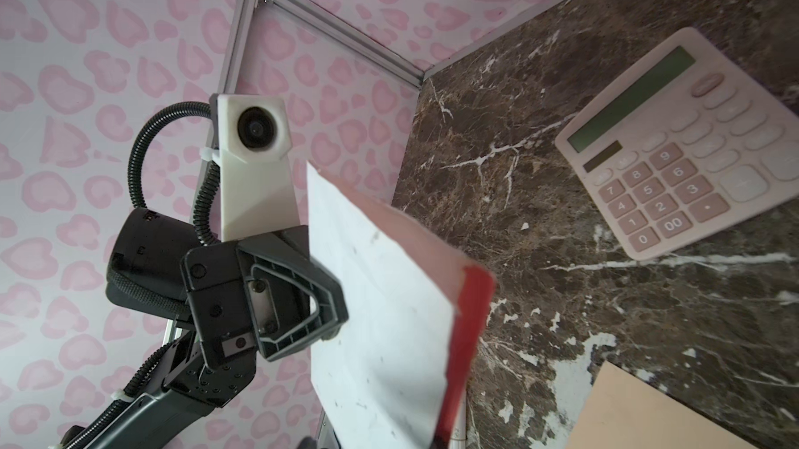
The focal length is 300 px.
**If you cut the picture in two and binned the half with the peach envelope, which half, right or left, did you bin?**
right

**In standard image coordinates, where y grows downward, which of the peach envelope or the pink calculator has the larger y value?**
the peach envelope

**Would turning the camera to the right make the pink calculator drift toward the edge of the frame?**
no

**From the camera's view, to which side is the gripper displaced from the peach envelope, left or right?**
left

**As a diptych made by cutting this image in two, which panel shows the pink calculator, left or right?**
right

